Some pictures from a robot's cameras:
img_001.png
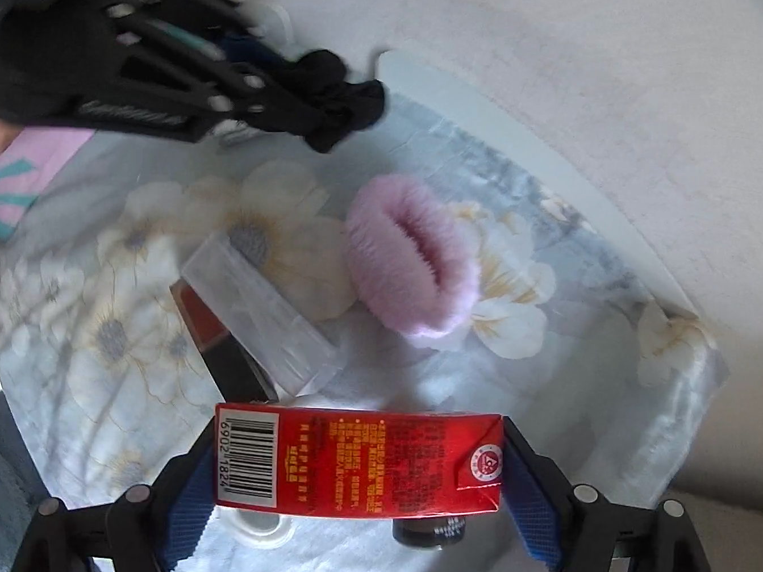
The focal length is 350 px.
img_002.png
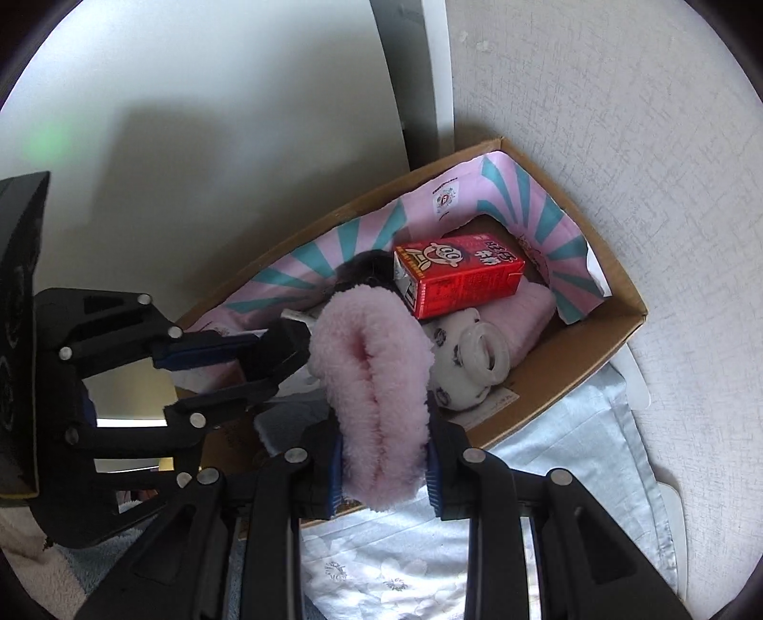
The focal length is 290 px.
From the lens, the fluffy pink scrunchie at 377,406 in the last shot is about 3.6 in away.
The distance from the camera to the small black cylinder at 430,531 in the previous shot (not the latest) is 4.6 in.
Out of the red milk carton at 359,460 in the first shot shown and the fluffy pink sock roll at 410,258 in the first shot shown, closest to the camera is the red milk carton.
